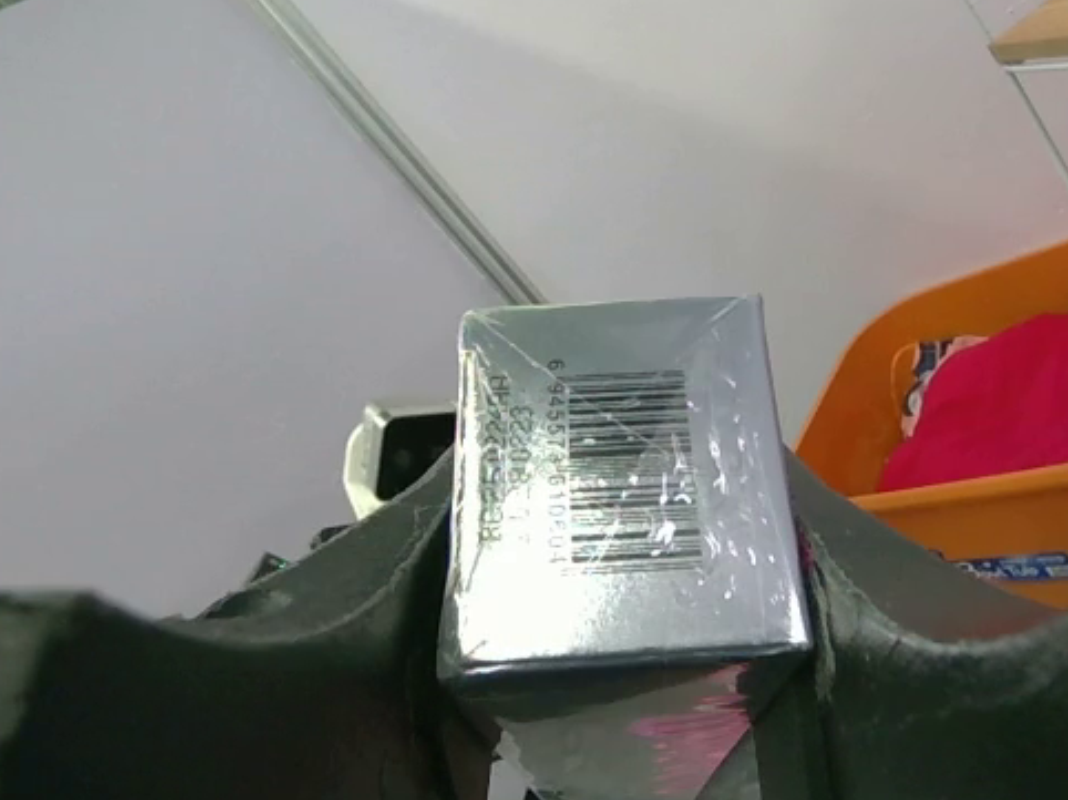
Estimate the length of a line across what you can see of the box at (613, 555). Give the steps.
True size ≈ 3.6 cm
Edges: (451, 564), (797, 546)
Size in pixels = sqrt((797 - 451)^2 + (564 - 546)^2) = 346 px
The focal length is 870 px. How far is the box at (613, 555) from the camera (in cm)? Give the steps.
Distance = focal length * true size / size in pixels = 870 * 3.6 / 346 = 9.1 cm
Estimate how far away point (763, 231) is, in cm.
86.8
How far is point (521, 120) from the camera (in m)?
0.932
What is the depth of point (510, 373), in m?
0.101
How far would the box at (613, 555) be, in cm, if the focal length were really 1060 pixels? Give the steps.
Distance = focal length * true size / size in pixels = 1060 * 3.6 / 346 = 11.0 cm
